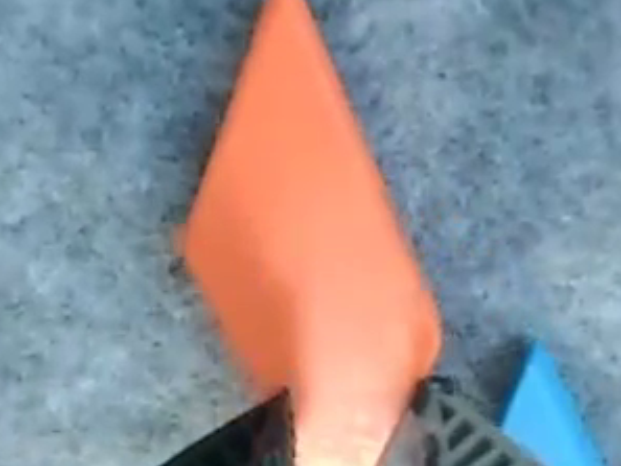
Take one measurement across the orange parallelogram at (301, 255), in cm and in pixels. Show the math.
True size: about 2.6 cm
Edge pixels: (204, 297), (394, 215)
Size in pixels = sqrt((394 - 204)^2 + (297 - 215)^2) = 207 px
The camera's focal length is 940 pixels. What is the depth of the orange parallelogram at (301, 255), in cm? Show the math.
Distance from the camera = focal length * true size / size in pixels = 940 * 2.6 / 207 = 11.8 cm
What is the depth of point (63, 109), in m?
0.115
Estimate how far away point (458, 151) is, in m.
0.113
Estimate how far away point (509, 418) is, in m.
0.120
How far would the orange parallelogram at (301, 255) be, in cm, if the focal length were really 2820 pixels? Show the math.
Distance from the camera = focal length * true size / size in pixels = 2820 * 2.6 / 207 = 35.4 cm
